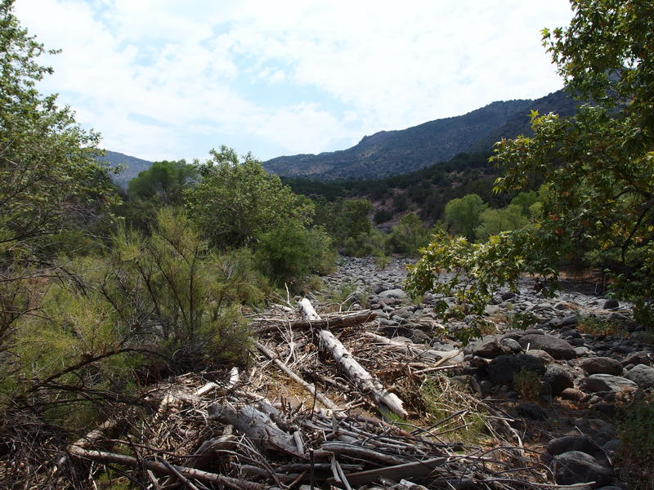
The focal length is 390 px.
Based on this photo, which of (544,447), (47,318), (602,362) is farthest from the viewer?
(602,362)

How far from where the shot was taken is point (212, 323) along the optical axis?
15.4 feet

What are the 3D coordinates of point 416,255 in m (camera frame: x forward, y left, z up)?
(29.02, -6.68, -0.76)

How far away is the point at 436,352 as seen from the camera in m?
6.26

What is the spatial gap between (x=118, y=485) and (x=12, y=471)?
0.62 metres

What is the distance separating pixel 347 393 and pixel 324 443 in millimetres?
1730

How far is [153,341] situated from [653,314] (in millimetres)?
5649

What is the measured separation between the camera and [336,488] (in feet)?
8.33

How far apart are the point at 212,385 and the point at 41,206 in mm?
2261

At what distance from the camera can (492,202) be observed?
36281mm

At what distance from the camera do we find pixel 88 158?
443 inches

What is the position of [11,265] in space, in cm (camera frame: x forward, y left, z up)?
(289, 234, -16)

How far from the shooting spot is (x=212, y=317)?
4863mm

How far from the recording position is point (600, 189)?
4.72 metres

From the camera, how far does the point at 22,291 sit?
9.96ft

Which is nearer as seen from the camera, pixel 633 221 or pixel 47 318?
pixel 47 318

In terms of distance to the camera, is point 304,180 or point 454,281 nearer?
point 454,281

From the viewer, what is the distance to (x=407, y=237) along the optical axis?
31.0m

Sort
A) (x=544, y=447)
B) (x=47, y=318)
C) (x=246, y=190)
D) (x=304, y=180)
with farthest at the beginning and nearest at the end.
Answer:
(x=304, y=180), (x=246, y=190), (x=544, y=447), (x=47, y=318)

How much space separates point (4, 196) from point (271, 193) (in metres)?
14.0

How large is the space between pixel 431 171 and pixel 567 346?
55816mm

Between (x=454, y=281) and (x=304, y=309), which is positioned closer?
(x=454, y=281)

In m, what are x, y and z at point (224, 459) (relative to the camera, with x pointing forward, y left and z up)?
(2.98, 0.79, -1.64)
